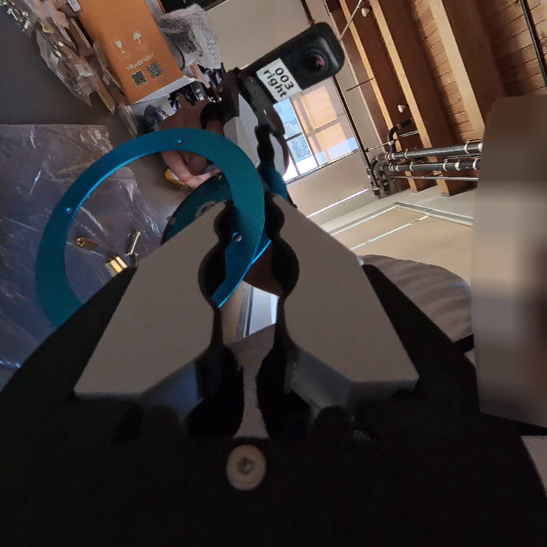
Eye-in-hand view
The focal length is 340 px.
In this picture, how far from the camera is the point at column 479, row 489? roughly 58 mm
I'd like the distance from the camera to the point at column 157, row 256. roughly 96 mm
Which is more close to camera, the point at column 106, row 96 or the point at column 117, row 256? the point at column 117, row 256
